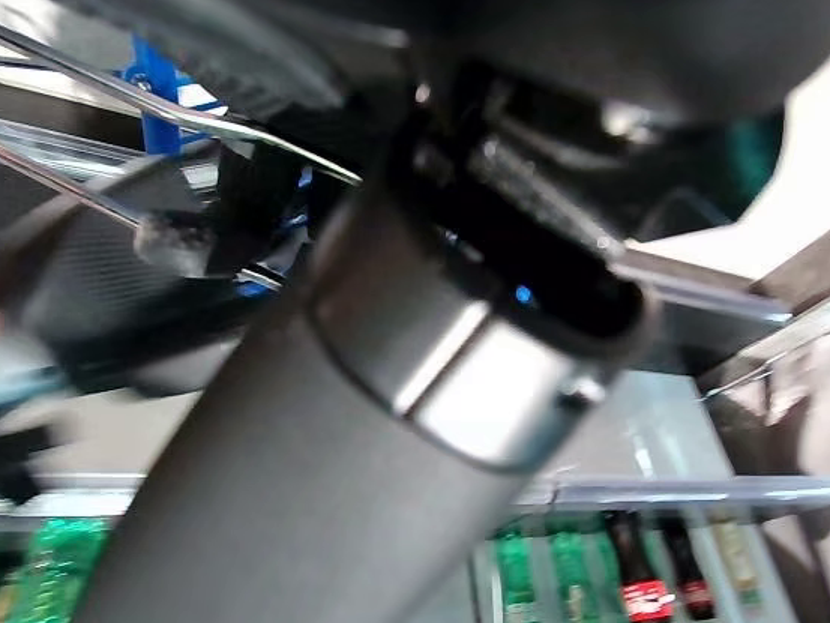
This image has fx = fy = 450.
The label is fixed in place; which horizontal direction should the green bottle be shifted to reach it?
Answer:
Right.
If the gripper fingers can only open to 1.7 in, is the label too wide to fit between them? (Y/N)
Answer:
Y.
